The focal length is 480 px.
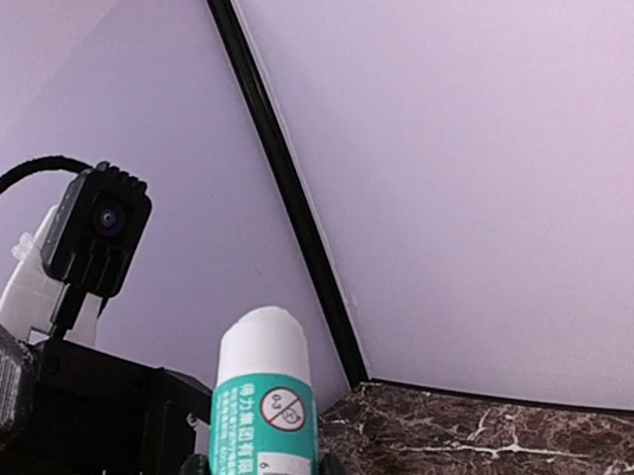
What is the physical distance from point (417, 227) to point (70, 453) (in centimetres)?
59.9

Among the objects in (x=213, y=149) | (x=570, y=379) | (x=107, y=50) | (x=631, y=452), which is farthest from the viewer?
(x=213, y=149)

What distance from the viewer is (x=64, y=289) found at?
0.179m

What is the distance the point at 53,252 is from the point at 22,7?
2.056 ft

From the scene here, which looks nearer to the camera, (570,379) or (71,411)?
(71,411)

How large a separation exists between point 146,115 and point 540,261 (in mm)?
607

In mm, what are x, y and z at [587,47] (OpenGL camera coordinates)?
(296, 199, -431)

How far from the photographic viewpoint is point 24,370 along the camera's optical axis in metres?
0.088

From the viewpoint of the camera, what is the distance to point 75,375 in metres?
0.163

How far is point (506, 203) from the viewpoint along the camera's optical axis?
575 mm

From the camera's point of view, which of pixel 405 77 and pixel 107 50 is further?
pixel 107 50

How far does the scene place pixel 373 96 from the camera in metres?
0.664

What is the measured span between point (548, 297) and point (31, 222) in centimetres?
69.6

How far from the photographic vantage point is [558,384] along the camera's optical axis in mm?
590

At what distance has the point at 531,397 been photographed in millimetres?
628

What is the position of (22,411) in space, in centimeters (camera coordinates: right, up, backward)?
(-6.2, -3.8, -8.4)

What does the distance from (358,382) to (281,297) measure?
0.238 meters

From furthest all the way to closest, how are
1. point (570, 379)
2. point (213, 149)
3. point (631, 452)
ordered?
point (213, 149), point (570, 379), point (631, 452)

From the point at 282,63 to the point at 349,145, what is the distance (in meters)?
0.186

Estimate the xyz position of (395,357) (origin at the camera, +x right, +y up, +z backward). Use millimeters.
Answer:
(141, -212, -821)

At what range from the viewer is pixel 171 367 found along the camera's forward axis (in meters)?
0.684

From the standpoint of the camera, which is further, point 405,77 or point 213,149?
point 213,149

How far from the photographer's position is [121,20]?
2.212 feet
